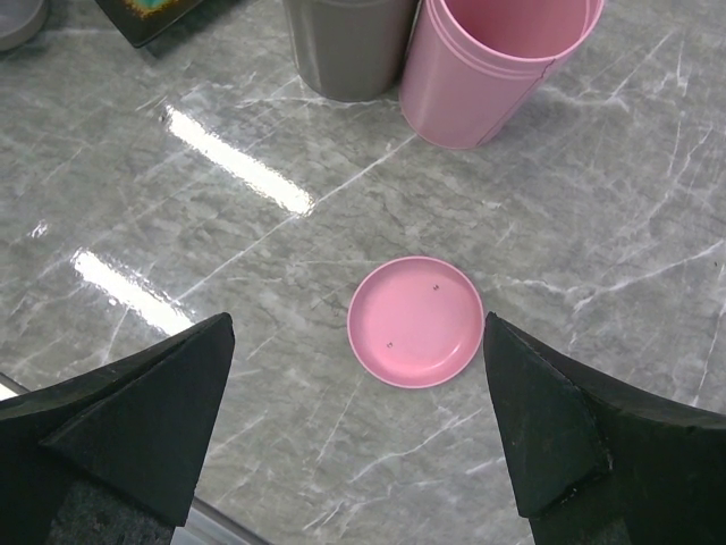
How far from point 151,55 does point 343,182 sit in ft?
0.676

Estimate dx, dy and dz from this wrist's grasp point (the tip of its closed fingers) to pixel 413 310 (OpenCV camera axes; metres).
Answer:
(0.042, 0.016, 0.237)

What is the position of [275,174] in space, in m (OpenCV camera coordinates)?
(-0.086, -0.085, 0.397)

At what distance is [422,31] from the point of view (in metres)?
0.293

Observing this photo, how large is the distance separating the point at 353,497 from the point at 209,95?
0.377 m

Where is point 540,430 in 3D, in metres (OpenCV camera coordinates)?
(0.037, 0.035, 0.097)

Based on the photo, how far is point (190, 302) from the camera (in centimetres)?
38.6

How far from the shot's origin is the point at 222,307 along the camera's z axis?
0.387 meters

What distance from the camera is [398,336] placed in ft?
1.273

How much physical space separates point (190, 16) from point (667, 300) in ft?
1.680

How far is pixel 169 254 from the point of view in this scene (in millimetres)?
387

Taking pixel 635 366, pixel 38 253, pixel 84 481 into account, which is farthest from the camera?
pixel 635 366

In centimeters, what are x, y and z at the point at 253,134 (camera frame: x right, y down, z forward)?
(-10.5, -12.1, 39.7)

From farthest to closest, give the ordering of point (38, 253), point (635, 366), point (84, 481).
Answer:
1. point (635, 366)
2. point (38, 253)
3. point (84, 481)

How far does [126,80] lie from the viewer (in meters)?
0.393

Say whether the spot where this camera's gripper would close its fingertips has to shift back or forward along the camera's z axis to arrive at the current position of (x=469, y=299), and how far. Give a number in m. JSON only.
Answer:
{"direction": "forward", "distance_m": 0.228}

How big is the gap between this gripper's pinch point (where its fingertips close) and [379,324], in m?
0.239

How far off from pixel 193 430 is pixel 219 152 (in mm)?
326

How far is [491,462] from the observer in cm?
39.5

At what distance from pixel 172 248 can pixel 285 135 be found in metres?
0.140

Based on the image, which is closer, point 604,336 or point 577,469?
point 577,469

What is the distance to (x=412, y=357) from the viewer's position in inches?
15.35

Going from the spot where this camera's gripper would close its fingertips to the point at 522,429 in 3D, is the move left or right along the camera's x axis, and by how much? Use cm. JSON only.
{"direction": "right", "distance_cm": 4.2}

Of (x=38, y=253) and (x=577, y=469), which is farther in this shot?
(x=38, y=253)

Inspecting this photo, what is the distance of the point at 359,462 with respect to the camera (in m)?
0.387

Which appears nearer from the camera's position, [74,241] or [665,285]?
[74,241]

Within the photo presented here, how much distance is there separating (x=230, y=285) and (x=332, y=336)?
10.0 centimetres
